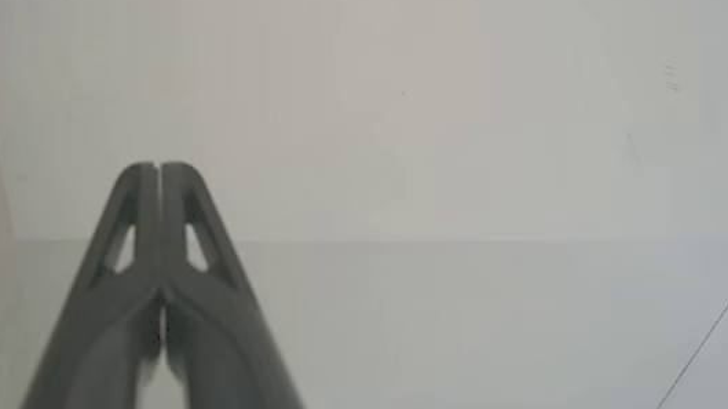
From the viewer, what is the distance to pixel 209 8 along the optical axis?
23.57 inches

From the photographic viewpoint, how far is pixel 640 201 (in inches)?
32.83

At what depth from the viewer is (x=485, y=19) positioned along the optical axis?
0.643 metres

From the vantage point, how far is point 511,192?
0.804 metres

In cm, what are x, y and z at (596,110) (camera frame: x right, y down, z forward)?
(22.1, -9.6, 73.6)

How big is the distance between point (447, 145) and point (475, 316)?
0.973ft

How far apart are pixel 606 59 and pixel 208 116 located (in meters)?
0.378

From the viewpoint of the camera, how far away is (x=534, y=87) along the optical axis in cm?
70.4

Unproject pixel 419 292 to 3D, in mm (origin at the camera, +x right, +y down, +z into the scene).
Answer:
(62, 103, 915)

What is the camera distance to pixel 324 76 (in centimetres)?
66.7

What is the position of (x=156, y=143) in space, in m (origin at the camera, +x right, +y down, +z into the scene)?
(-0.215, -0.060, 0.700)

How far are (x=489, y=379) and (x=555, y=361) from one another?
0.089 meters

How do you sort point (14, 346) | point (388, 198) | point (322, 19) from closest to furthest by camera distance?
1. point (14, 346)
2. point (322, 19)
3. point (388, 198)

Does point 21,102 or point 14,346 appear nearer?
point 14,346

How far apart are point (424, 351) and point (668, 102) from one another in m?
0.450

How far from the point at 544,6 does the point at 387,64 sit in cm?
14.3

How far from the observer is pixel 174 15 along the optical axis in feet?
1.960

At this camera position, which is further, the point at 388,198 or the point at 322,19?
the point at 388,198

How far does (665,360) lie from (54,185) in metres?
0.826

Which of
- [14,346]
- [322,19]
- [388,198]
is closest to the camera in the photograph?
[14,346]

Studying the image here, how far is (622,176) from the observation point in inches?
31.67

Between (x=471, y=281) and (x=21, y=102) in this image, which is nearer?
(x=21, y=102)

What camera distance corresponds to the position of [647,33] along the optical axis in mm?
675
